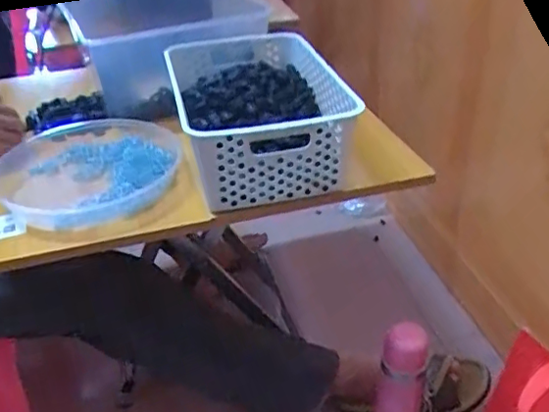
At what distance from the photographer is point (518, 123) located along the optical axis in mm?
873

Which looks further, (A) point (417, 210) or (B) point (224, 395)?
(A) point (417, 210)

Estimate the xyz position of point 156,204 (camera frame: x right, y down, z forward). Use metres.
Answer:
(-0.142, -0.002, 0.689)

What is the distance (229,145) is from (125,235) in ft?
0.57

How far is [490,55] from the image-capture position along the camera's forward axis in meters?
0.88

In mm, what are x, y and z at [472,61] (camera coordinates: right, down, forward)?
(321, -235, 932)

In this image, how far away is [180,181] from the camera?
0.70m

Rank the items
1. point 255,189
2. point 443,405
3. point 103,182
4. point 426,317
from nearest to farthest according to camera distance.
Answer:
point 255,189, point 103,182, point 443,405, point 426,317

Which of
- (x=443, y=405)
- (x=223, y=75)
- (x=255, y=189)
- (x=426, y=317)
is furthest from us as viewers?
(x=426, y=317)

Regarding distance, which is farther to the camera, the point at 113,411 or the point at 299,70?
the point at 113,411

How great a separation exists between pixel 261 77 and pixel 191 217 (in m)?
0.24

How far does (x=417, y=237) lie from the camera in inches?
52.78

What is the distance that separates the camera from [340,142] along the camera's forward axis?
0.64 metres

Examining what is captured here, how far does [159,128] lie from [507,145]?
1.843 ft

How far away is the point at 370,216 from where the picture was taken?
1463mm

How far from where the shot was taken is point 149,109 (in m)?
0.86

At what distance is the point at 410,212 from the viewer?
4.437ft

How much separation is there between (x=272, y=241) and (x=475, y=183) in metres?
0.49

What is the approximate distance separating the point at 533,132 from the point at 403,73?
1.499 ft

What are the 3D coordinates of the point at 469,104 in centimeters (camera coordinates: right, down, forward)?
(33.4, -17.4, 98.6)

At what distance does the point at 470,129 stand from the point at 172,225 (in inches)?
23.92

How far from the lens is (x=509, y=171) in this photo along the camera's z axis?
95.1 cm

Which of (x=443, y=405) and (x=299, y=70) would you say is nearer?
(x=299, y=70)
